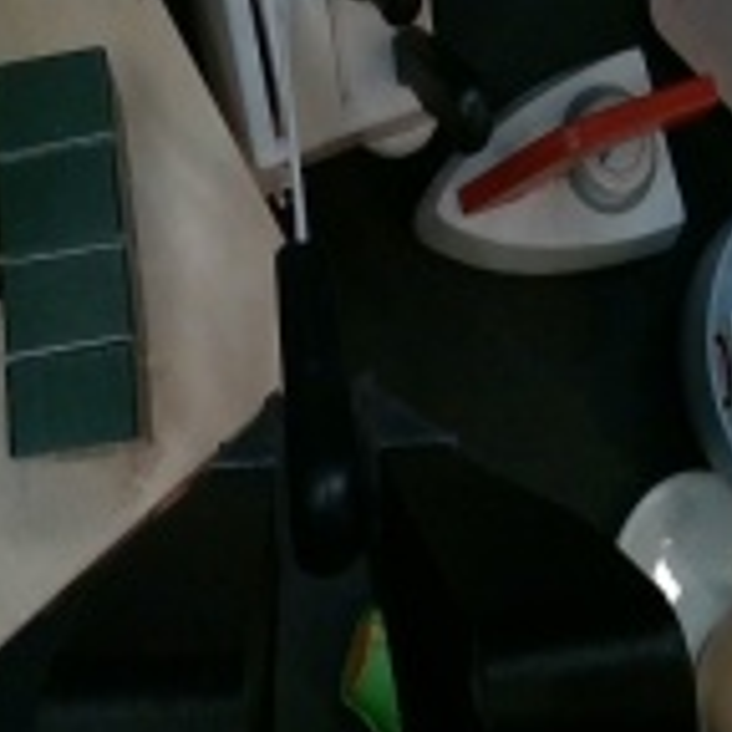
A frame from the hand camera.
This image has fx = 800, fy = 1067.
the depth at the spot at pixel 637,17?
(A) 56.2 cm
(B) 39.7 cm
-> (B)
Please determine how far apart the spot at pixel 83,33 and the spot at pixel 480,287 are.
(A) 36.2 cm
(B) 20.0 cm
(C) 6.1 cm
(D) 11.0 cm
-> (B)
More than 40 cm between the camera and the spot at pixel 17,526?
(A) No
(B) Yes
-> (A)
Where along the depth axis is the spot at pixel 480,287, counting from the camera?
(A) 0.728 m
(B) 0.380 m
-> (B)
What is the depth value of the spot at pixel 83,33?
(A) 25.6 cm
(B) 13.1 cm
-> (A)
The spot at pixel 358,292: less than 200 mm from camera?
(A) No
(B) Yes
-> (A)
